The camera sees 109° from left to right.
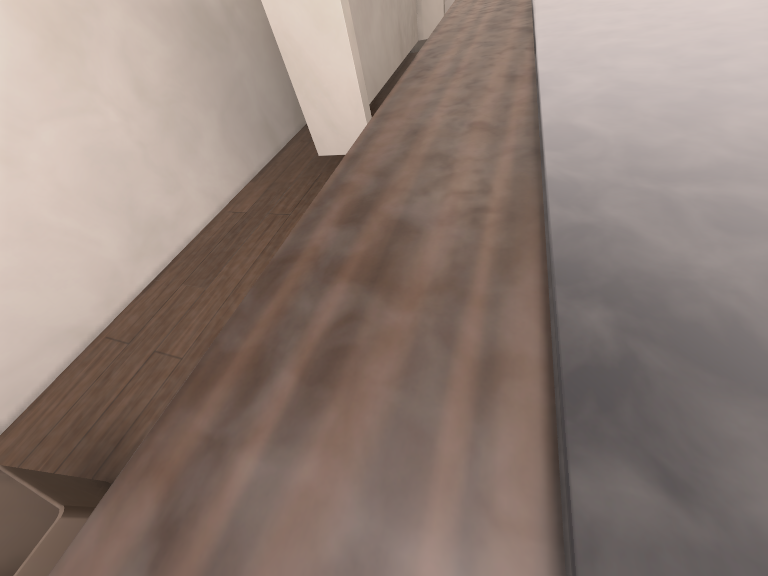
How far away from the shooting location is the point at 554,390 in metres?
0.139

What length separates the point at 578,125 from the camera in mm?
271

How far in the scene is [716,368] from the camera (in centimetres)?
12.4

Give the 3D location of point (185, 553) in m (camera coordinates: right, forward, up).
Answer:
(-0.091, 0.126, -0.122)

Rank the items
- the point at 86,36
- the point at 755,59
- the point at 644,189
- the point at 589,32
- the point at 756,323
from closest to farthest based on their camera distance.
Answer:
the point at 756,323 → the point at 644,189 → the point at 755,59 → the point at 589,32 → the point at 86,36

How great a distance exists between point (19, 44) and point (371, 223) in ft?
6.050

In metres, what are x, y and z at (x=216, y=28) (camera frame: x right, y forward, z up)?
(-1.081, 1.771, 1.674)

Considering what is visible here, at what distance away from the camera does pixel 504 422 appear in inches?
5.31

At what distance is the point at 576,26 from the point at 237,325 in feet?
2.256

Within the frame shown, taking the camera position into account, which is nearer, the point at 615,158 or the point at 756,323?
the point at 756,323

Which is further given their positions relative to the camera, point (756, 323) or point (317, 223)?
point (317, 223)

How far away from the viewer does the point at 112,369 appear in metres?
1.239

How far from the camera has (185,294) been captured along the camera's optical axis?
1.464 meters

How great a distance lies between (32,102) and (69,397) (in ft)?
4.024

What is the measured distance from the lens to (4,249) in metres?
1.087

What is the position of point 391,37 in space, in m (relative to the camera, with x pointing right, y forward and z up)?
(0.061, 2.244, 2.047)

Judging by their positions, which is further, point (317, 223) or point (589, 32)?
point (589, 32)

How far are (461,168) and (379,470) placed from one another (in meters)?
0.269

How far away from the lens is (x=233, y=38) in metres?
1.889

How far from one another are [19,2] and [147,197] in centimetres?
76.1

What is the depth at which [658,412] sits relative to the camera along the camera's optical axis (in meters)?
0.118

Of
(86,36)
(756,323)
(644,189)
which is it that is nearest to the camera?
(756,323)

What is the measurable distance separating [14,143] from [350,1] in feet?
5.784
